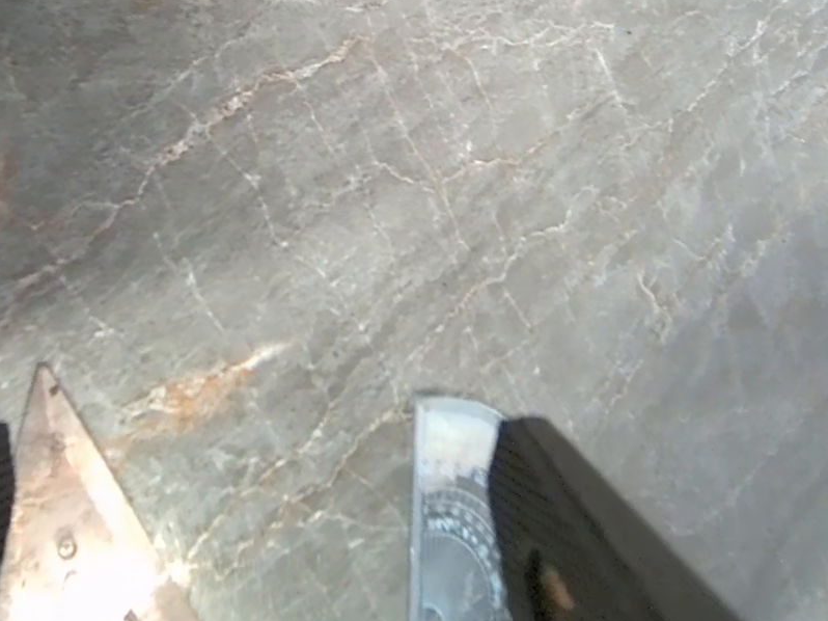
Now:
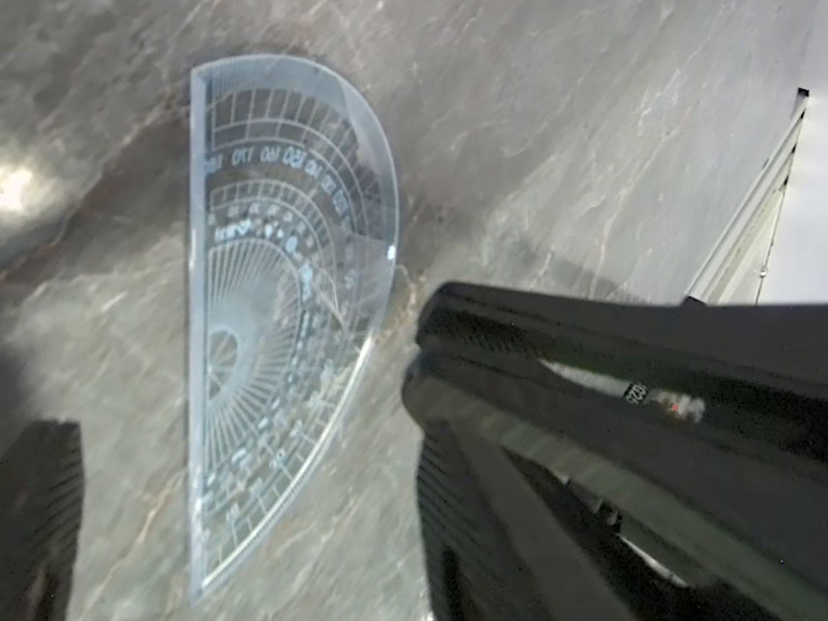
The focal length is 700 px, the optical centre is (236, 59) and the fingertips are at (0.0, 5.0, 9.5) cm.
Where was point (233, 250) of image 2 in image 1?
[439, 539]
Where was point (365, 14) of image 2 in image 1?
[526, 375]
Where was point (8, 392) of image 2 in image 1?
[292, 586]
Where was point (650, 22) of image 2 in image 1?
[826, 436]
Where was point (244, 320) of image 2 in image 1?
[444, 601]
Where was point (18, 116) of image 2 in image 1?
[319, 398]
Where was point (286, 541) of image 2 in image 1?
out of view
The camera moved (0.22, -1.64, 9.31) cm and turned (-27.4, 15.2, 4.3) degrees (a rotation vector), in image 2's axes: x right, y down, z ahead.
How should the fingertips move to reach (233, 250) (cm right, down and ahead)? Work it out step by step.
In image 1: (439, 539)
Lens distortion: small, but non-square pixels can throw off triangulation
Depth ≈ 12.0 cm
Right of the camera ≈ -0.1 cm
Down from the camera ≈ 3.1 cm
Offset = (right, down, depth) − fingertips = (-0.1, 3.1, 12.0) − (0.0, 5.0, 9.5) = (-0.1, -1.9, 2.5) cm
Would the fingertips close on that exact spot? no
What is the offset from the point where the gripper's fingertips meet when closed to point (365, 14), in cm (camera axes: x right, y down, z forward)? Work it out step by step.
In image 1: (526, 375)
Lens distortion: small
Without the rotation = (526, 375) rotated by (27.4, -15.2, -4.3) degrees = (317, -1)
Shift in x = 317 − 365 = -48 px
Pixels from centre = 317 − 236 = 81 px
Depth = (focal length × move right − pixels from centre × move ahead) ÷ shift = (700 × 0.22 − 81 × 9.31) ÷ (-48) = (154 − 754.11) ÷ (-48) = -600.11 ÷ (-48) = 12.5 cm
Right of the camera = (x − centre x) × depth ÷ focal length = (365 − 236) × 12.5 ÷ 700 = 2.3 cm
Down from the camera = (y − centre y) × depth ÷ focal length = (14 − 59) × 12.5 ÷ 700 = -0.8 cm
Offset = (right, down, depth) − fingertips = (2.3, -0.8, 12.5) − (0.0, 5.0, 9.5) = (2.3, -5.8, 3.0) cm
Would the fingertips close on that exact spot? no
